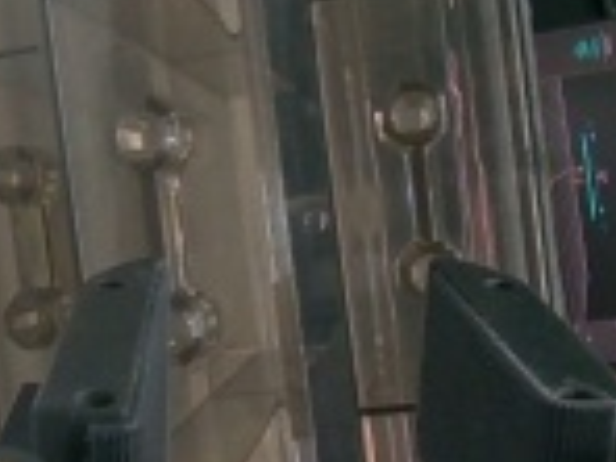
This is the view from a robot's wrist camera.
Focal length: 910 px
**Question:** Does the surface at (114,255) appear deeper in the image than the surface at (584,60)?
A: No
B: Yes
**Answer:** A

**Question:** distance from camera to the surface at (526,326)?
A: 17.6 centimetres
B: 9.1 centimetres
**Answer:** B

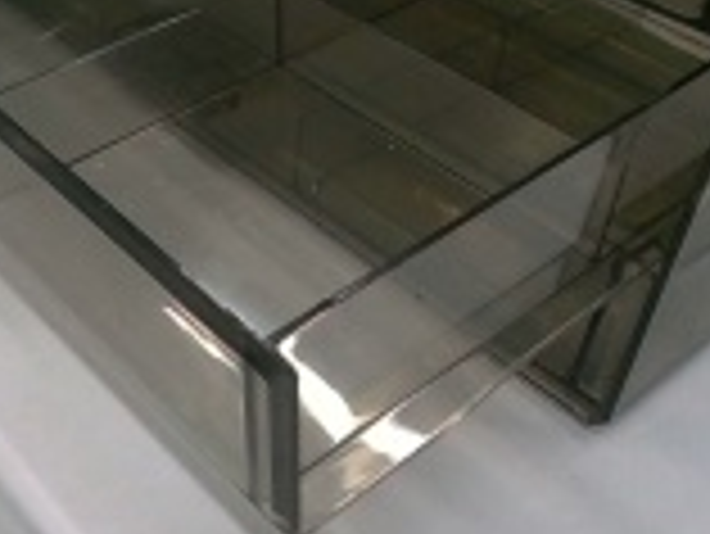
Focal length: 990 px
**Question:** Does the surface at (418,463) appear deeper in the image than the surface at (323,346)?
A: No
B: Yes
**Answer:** B

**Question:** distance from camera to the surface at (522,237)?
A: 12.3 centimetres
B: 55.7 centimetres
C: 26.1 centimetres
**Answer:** A

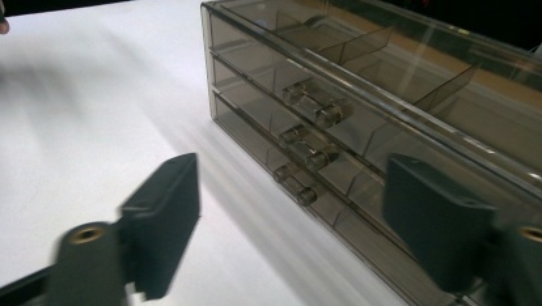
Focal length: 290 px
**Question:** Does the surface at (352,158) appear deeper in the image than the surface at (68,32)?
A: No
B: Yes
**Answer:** A

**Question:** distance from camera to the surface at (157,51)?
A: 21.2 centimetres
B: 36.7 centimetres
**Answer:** B

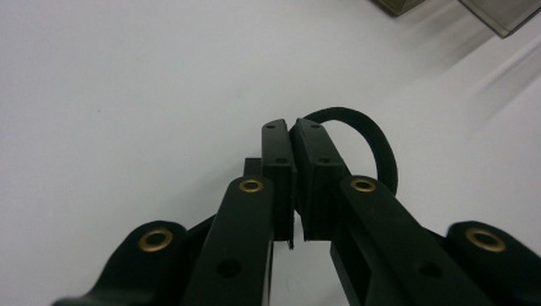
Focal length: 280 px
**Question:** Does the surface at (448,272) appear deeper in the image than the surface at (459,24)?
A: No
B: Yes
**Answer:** A

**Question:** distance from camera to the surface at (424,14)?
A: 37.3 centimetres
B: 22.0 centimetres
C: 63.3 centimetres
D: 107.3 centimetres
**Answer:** B

